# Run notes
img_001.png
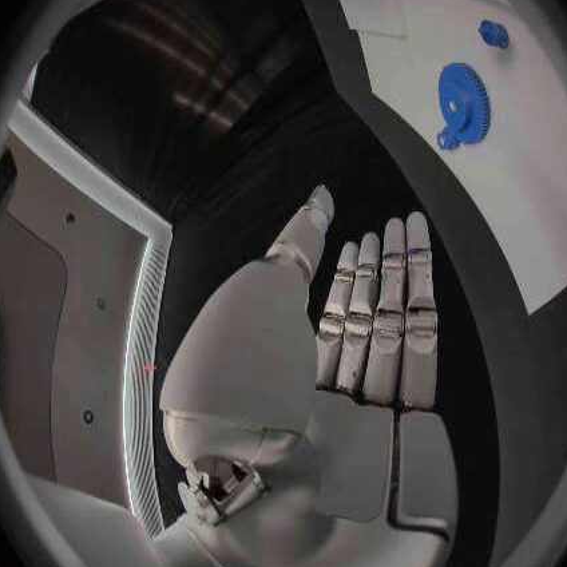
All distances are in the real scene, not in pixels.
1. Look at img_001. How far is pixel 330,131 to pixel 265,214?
~50.4 cm.
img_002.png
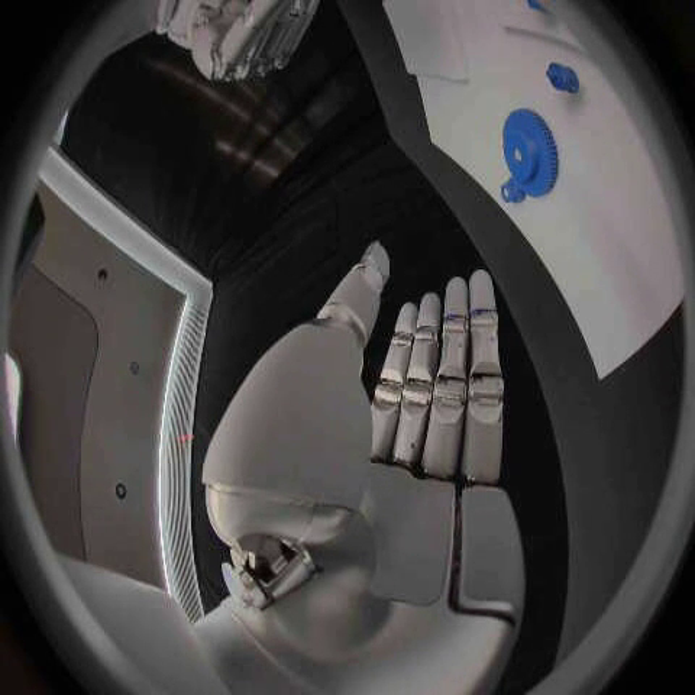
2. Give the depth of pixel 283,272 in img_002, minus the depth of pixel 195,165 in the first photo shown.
-22.4 cm.
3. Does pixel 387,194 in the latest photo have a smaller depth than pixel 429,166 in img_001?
No.
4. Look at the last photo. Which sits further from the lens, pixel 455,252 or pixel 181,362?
Pixel 181,362.
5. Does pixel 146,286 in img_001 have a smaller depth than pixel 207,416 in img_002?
No.
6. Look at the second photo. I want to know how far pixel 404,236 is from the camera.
~69.9 cm.
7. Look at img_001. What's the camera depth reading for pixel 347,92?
~36.8 cm.
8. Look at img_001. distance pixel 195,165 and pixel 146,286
~89.6 cm.
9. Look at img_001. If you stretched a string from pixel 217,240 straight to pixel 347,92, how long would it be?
~94.9 cm.
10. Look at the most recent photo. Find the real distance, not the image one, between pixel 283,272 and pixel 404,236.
~65.5 cm.
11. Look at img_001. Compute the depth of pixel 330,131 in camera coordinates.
~81.3 cm.
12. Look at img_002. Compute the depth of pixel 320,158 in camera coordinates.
~94.3 cm.
